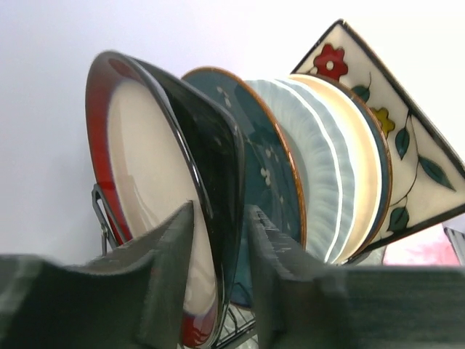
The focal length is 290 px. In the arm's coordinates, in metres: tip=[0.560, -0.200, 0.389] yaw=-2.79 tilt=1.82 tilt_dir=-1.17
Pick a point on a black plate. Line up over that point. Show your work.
Black plate: pixel (221, 160)
Going straight down, the gripper lands at: (220, 210)
Gap right in the image ~ -0.004 m
Gap up in the image ~ -0.001 m
Image right, in the arm's axes = (cos(yaw), sin(yaw)) = (cos(-2.79), sin(-2.79)) = (-0.939, -0.344)
Image up, in the arm's axes = (-sin(yaw), cos(yaw)) = (0.344, -0.939)
Move = gap right * image right + gap up * image up = -0.004 * (-0.939, -0.344) + (-0.001) * (0.344, -0.939) = (0.003, 0.002) m
Target = tip + move = (0.560, -0.200) + (0.003, 0.002) = (0.563, -0.198) m
Distance to move = sqrt(0.003**2 + 0.002**2) = 0.004 m
Lined up already (within 0.02 m)? 0.004 < 0.02, so yes
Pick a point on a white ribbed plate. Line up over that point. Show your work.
White ribbed plate: pixel (323, 167)
Going straight down, the gripper lands at: (220, 210)
Gap right in the image ~ 0.076 m
Gap up in the image ~ 0.067 m
Image right, in the arm's axes = (cos(yaw), sin(yaw)) = (cos(-2.79), sin(-2.79)) = (-0.939, -0.344)
Image up, in the arm's axes = (-sin(yaw), cos(yaw)) = (0.344, -0.939)
Move = gap right * image right + gap up * image up = 0.076 * (-0.939, -0.344) + 0.067 * (0.344, -0.939) = (-0.048, -0.089) m
Target = tip + move = (0.560, -0.200) + (-0.048, -0.089) = (0.512, -0.289) m
Distance to move = sqrt((-0.048)**2 + (-0.089)**2) = 0.101 m
Lined up already (within 0.02 m)? 0.101 >= 0.02, so no
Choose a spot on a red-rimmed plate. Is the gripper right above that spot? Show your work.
Red-rimmed plate: pixel (142, 167)
Going straight down, the gripper lands at: (220, 210)
Gap right in the image ~ -0.064 m
Gap up in the image ~ 0.085 m
Image right, in the arm's axes = (cos(yaw), sin(yaw)) = (cos(-2.79), sin(-2.79)) = (-0.939, -0.344)
Image up, in the arm's axes = (-sin(yaw), cos(yaw)) = (0.344, -0.939)
Move = gap right * image right + gap up * image up = -0.064 * (-0.939, -0.344) + 0.085 * (0.344, -0.939) = (0.089, -0.058) m
Target = tip + move = (0.560, -0.200) + (0.089, -0.058) = (0.649, -0.258) m
Distance to move = sqrt(0.089**2 + (-0.058)**2) = 0.106 m
Lined up (within 0.02 m)? 0.106 >= 0.02, so no
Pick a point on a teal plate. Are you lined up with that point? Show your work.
Teal plate: pixel (265, 174)
Going straight down, the gripper lands at: (220, 210)
Gap right in the image ~ 0.033 m
Gap up in the image ~ 0.059 m
Image right, in the arm's axes = (cos(yaw), sin(yaw)) = (cos(-2.79), sin(-2.79)) = (-0.939, -0.344)
Image up, in the arm's axes = (-sin(yaw), cos(yaw)) = (0.344, -0.939)
Move = gap right * image right + gap up * image up = 0.033 * (-0.939, -0.344) + 0.059 * (0.344, -0.939) = (-0.011, -0.067) m
Target = tip + move = (0.560, -0.200) + (-0.011, -0.067) = (0.549, -0.267) m
Distance to move = sqrt((-0.011)**2 + (-0.067)**2) = 0.068 m
Lined up (within 0.02 m)? 0.068 >= 0.02, so no
